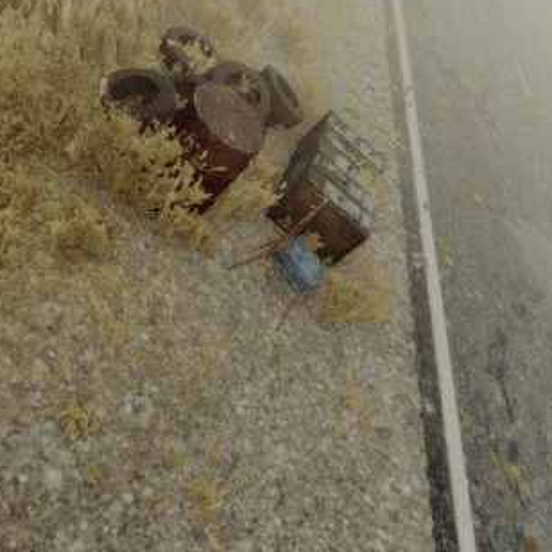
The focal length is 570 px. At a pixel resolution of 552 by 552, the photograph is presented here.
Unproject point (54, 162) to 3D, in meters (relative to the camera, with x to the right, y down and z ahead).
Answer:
(-1.55, -0.79, 3.98)

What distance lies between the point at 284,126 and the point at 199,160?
185cm

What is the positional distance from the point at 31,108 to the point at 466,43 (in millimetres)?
9565

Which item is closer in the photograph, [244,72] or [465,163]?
[244,72]

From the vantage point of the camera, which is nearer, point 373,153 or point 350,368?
point 350,368

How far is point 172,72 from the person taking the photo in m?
5.10

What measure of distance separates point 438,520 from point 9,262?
138 inches

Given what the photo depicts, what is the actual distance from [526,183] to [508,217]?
146 centimetres

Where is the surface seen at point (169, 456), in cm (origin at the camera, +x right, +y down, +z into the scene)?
(-61, 104, 324)

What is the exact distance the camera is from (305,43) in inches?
265

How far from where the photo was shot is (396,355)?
16.7ft

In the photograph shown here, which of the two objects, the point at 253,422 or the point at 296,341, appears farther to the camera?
the point at 296,341

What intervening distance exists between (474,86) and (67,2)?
7.50 metres

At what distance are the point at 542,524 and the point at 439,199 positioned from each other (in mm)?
3694

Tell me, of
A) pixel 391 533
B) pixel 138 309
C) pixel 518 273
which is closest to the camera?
pixel 138 309

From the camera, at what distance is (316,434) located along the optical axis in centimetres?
408

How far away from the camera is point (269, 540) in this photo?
3.42m

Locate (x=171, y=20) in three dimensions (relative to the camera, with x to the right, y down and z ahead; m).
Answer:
(-1.04, -2.51, 5.72)

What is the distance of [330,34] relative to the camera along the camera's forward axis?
7908 mm

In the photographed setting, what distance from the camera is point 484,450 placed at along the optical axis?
16.1 ft

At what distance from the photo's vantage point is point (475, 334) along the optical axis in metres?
5.82

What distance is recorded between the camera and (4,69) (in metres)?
3.70

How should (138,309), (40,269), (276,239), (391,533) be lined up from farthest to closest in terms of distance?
(276,239) → (391,533) → (138,309) → (40,269)
